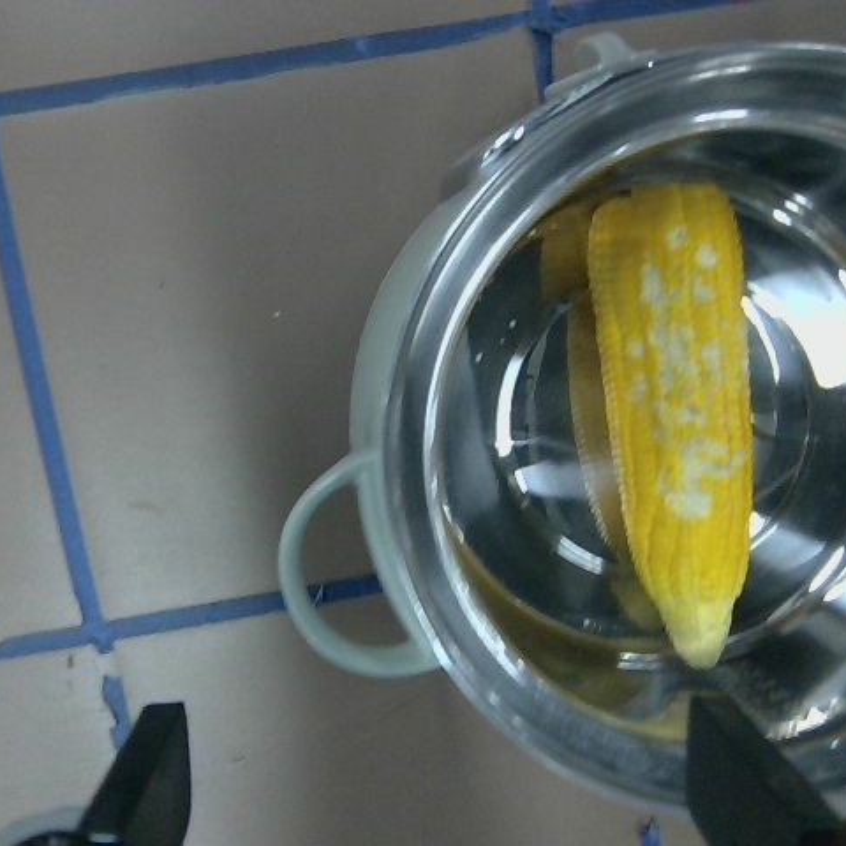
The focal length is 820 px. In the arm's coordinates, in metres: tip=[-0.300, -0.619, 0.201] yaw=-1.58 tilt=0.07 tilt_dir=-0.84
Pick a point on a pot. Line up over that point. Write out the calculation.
Pot: pixel (510, 594)
Spot straight below the gripper: (396, 601)
Gap right in the image ≈ 0.053 m
Gap up in the image ≈ -0.023 m
Image right, in the arm's axes = (cos(yaw), sin(yaw)) = (cos(-1.58), sin(-1.58)) = (-0.009, -1.000)
Image up, in the arm's axes = (-sin(yaw), cos(yaw)) = (1.000, -0.009)
Move = gap right × image right + gap up × image up = 0.053 × (-0.009, -1.000) + (-0.023) × (1.000, -0.009) = (-0.023, -0.053) m
Target = tip + move = (-0.300, -0.619) + (-0.023, -0.053) = (-0.323, -0.672) m
Length of the move = √((-0.023)² + (-0.053)²) = 0.058 m
Lined up before the move (within 0.02 m)? 0.058 ≥ 0.02, so no
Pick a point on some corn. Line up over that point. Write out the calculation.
Corn: pixel (663, 247)
Spot straight below the gripper: (396, 601)
Gap right in the image ≈ 0.093 m
Gap up in the image ≈ 0.108 m
Image right, in the arm's axes = (cos(yaw), sin(yaw)) = (cos(-1.58), sin(-1.58)) = (-0.009, -1.000)
Image up, in the arm's axes = (-sin(yaw), cos(yaw)) = (1.000, -0.009)
Move = gap right × image right + gap up × image up = 0.093 × (-0.009, -1.000) + 0.108 × (1.000, -0.009) = (0.107, -0.094) m
Target = tip + move = (-0.300, -0.619) + (0.107, -0.094) = (-0.193, -0.713) m
Length of the move = √(0.107² + (-0.094)²) = 0.142 m
Lined up before the move (within 0.02 m)? 0.142 ≥ 0.02, so no
